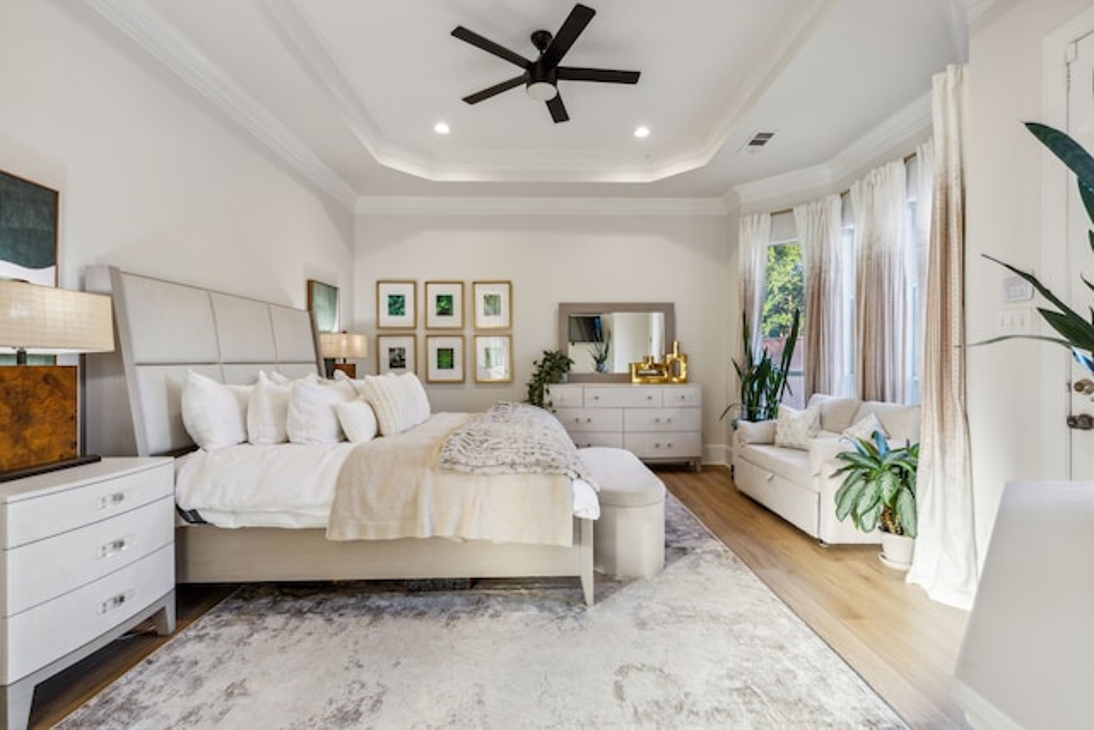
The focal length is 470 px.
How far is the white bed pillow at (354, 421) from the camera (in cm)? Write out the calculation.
Endpoints: (350, 399), (364, 442)
True span ≈ 25.5 cm
Span in pixels = √((364 - 350)² + (442 - 399)²) = 45 px
Depth = focal length × true span / span in pixels = 470 × 25.5 / 45 = 266.3 cm
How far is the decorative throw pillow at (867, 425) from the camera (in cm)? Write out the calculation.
Endpoints: (842, 434), (886, 431)
True span ≈ 29.0 cm
Span in pixels = √((886 - 842)² + (434 - 431)²) = 44 px
Depth = focal length × true span / span in pixels = 470 × 29.0 / 44 = 309.8 cm
